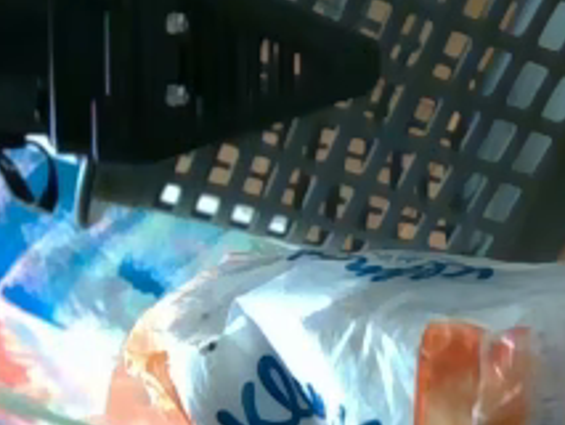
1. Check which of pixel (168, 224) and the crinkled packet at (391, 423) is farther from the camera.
I'd go with pixel (168, 224).
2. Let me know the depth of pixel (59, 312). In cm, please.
About 115.8 cm.
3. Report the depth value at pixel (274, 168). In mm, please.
Somewhere near 492 mm.
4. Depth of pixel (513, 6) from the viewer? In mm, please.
428 mm from the camera.
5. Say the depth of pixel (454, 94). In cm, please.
It's roughly 45.7 cm from the lens.
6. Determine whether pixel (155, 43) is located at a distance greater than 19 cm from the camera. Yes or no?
yes
